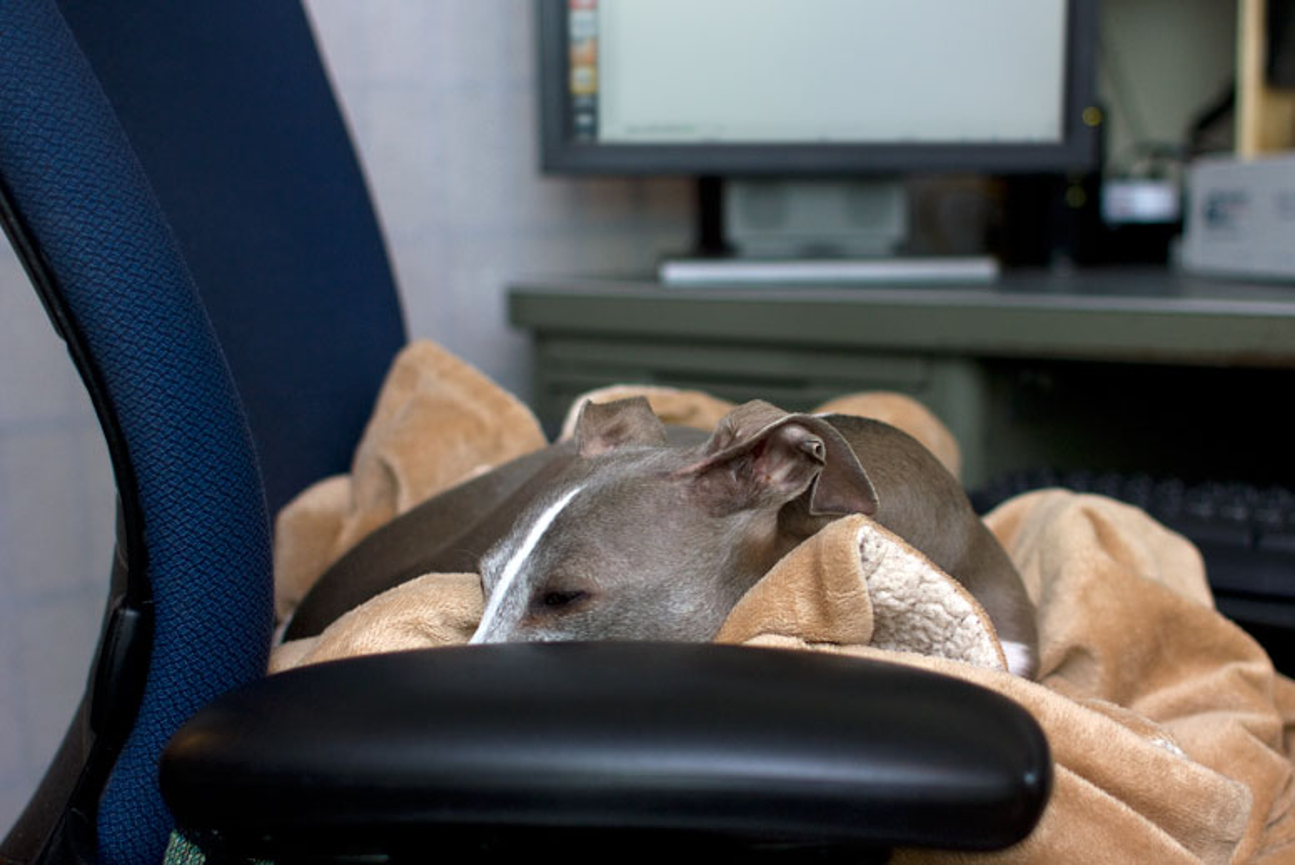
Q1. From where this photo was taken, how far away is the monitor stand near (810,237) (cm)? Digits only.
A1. 154.7

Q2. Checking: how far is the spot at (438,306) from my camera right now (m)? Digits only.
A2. 1.526

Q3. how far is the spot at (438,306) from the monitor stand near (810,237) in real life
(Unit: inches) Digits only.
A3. 11.7

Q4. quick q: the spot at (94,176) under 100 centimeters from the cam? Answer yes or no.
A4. Yes

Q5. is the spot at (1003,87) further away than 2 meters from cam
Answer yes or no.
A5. No

